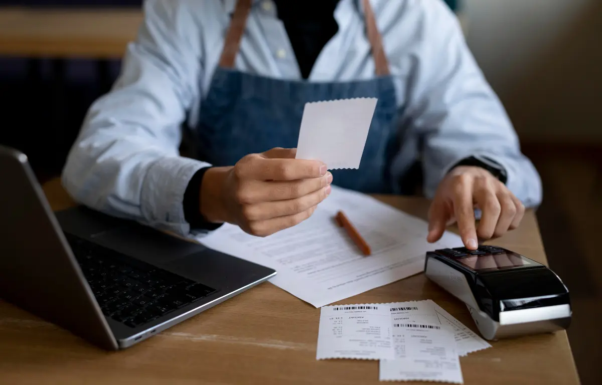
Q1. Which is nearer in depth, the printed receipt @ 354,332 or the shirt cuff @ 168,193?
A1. the printed receipt

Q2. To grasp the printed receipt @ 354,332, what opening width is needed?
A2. about 6.2 cm

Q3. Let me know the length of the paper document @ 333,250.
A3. about 27.0 cm

